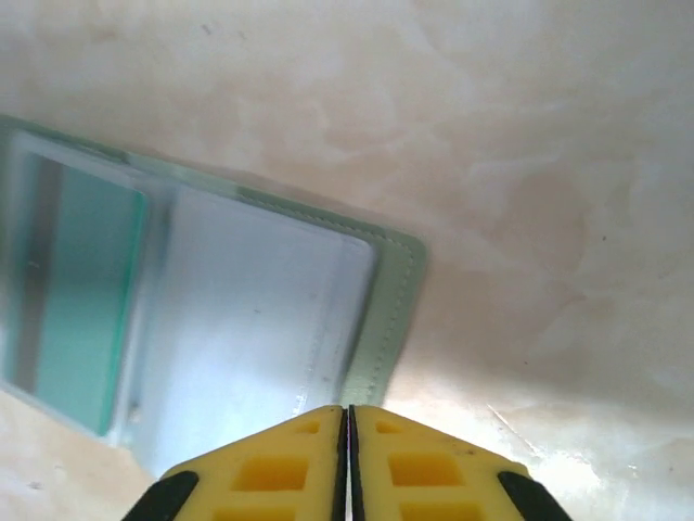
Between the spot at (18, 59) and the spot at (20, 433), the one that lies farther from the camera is the spot at (20, 433).
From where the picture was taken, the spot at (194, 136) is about 0.133 m away.
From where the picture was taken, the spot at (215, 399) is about 0.136 m away.
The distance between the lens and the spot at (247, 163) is 0.128 m.
